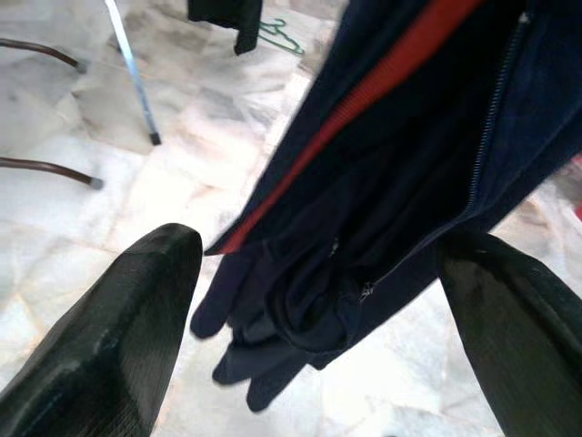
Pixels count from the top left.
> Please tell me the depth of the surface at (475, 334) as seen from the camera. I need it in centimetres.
8.1 cm
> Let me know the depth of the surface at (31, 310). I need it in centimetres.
69.5 cm
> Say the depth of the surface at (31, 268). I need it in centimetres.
73.9 cm
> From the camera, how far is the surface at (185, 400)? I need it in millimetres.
670 mm
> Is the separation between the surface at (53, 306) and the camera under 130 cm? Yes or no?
yes
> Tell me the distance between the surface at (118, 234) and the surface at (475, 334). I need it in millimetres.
846 mm
